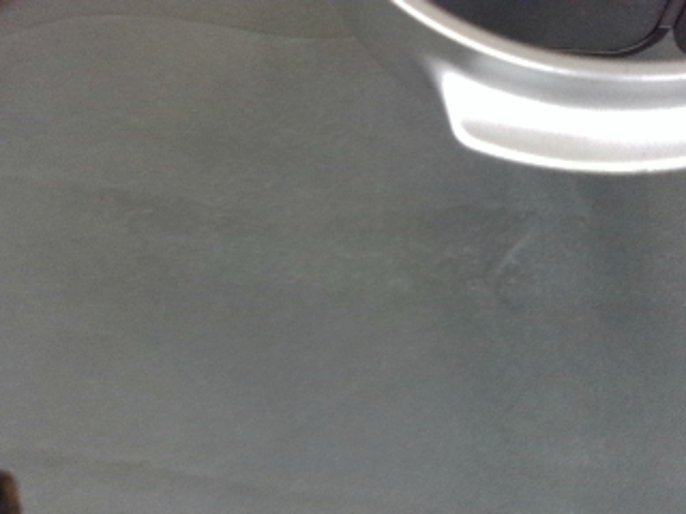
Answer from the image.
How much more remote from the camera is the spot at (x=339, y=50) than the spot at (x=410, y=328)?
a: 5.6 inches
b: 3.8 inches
b: 3.8 inches
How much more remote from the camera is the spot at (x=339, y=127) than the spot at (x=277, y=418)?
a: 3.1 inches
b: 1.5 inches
a: 3.1 inches
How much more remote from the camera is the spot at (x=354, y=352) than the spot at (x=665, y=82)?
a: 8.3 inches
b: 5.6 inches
a: 8.3 inches
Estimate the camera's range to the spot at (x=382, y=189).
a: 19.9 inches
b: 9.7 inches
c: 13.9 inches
c: 13.9 inches
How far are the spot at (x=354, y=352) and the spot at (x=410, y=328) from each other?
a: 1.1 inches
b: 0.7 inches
a: 1.1 inches
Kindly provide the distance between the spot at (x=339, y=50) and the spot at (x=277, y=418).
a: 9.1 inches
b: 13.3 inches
a: 9.1 inches
